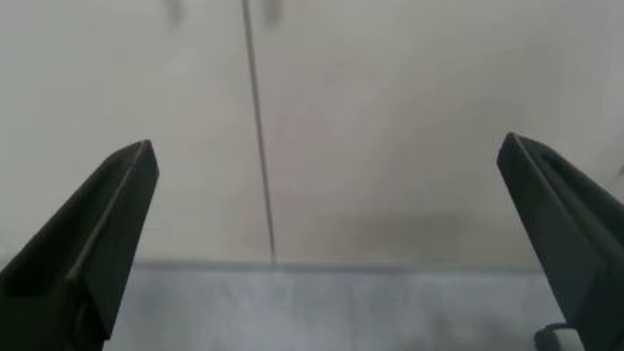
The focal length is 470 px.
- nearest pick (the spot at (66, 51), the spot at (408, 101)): the spot at (66, 51)
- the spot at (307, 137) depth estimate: 49.7 cm
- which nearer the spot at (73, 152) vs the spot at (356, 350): the spot at (73, 152)
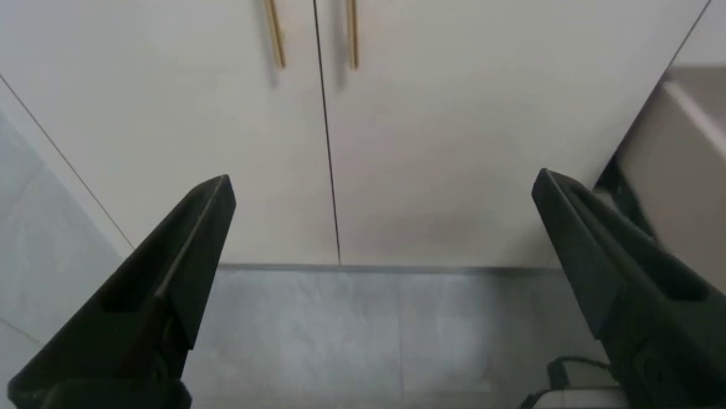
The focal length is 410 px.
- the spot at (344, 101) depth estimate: 52.2 cm
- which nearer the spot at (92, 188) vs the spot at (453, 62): the spot at (453, 62)
